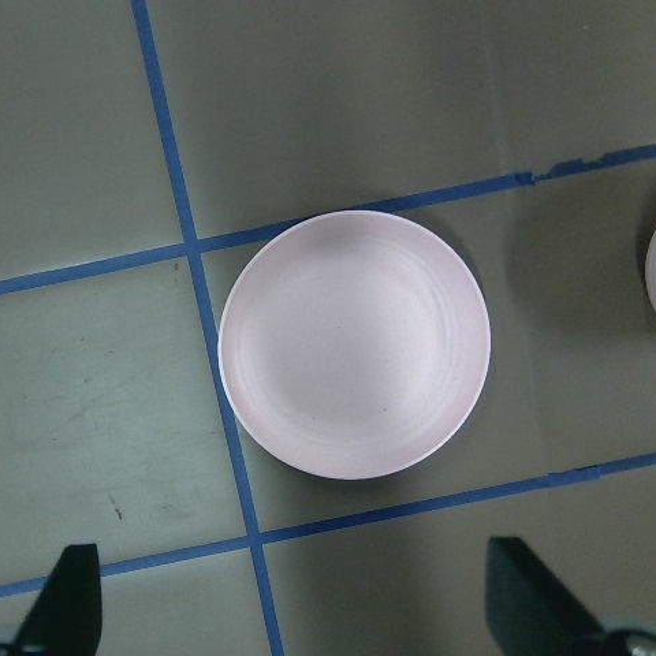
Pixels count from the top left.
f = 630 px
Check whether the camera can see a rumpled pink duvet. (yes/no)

No.

